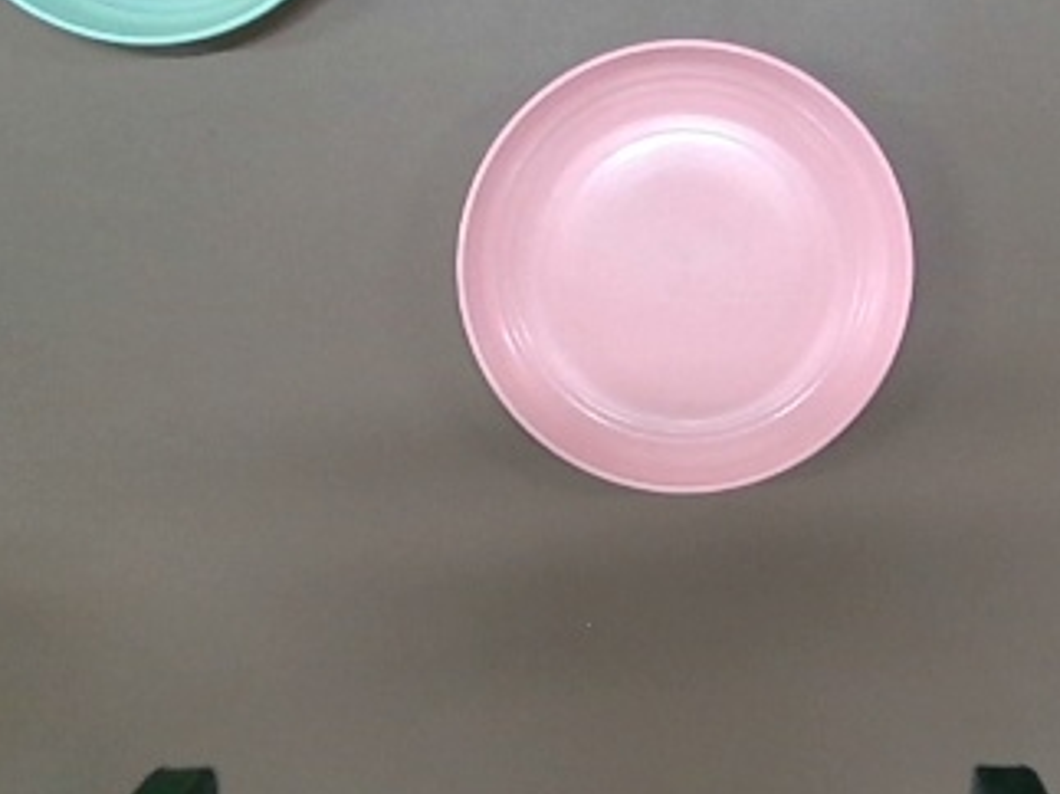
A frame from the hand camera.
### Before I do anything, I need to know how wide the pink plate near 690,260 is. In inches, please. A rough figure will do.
8 inches.

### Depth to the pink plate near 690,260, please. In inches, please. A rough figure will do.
22 inches.

